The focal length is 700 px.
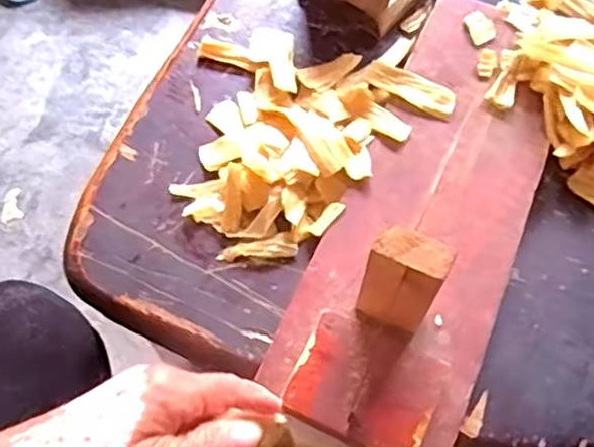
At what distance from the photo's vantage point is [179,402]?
0.330 m

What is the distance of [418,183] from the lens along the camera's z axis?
18.66 inches

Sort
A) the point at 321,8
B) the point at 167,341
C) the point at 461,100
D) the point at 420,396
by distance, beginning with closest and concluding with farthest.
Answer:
the point at 420,396, the point at 167,341, the point at 461,100, the point at 321,8

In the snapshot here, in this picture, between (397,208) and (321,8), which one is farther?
(321,8)

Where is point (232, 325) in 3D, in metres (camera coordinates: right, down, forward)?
(-0.041, 0.065, 0.444)

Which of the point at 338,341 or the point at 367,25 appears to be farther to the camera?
the point at 367,25

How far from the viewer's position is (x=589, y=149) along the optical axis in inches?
18.86

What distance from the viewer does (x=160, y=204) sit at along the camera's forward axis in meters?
0.482

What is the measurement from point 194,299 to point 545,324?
8.81 inches

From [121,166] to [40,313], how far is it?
132mm

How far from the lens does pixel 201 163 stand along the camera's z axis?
49.4 cm

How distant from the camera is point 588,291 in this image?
1.496 feet

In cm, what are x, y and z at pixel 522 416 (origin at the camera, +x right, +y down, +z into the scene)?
(13.4, 11.4, 42.1)

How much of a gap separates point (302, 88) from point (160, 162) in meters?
0.118

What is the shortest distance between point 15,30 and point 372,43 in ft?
2.476

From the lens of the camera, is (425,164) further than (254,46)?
No

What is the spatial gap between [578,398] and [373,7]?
1.019ft

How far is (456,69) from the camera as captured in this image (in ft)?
1.700

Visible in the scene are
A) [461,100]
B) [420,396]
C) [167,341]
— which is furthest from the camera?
[461,100]

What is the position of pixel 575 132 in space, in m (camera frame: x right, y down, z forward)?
(0.187, -0.062, 0.473)

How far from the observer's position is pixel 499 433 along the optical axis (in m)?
0.418

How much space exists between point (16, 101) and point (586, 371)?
0.879 meters

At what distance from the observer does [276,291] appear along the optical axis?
45.4 cm
